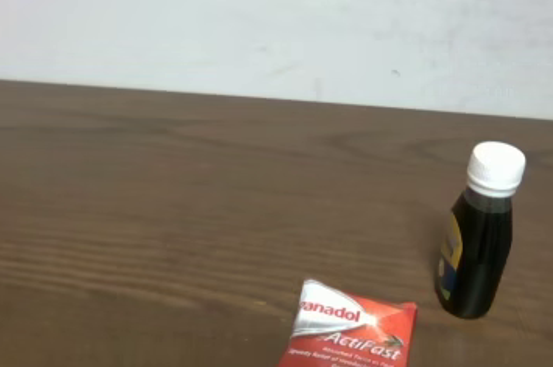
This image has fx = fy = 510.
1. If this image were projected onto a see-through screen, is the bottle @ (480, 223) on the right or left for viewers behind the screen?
left
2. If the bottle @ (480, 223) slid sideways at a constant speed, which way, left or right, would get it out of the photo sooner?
right
